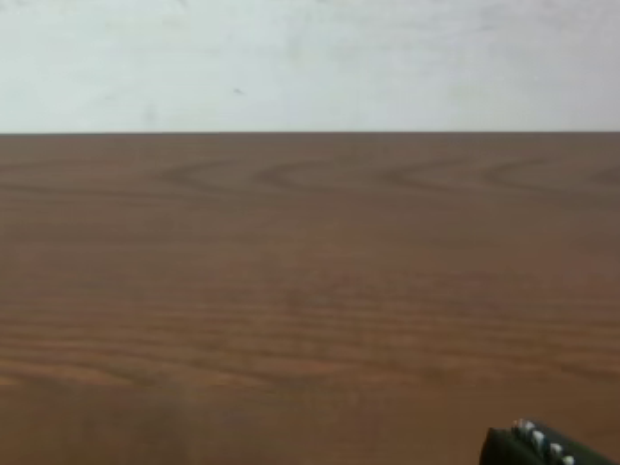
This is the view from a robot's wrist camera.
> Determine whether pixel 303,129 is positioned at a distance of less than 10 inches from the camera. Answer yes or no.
no
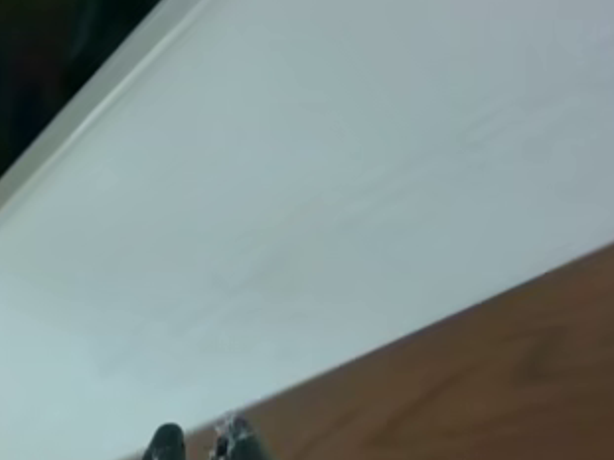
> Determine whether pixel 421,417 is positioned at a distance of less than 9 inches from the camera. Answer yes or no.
no
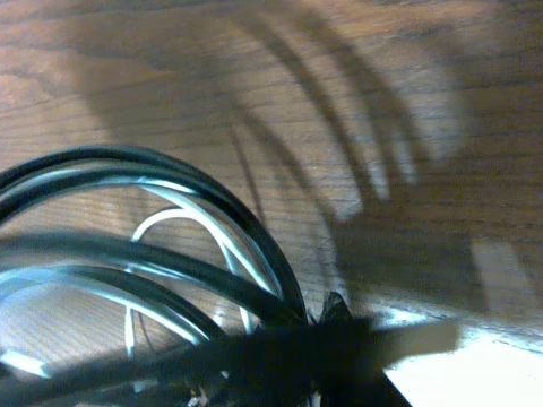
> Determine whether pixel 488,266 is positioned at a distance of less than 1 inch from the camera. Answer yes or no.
no
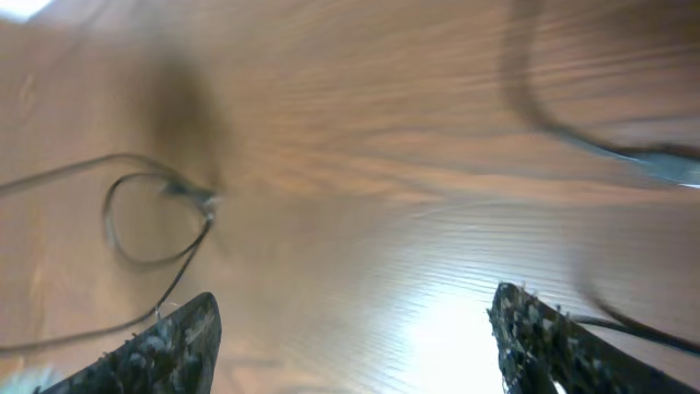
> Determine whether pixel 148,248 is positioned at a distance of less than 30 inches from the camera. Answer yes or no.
yes
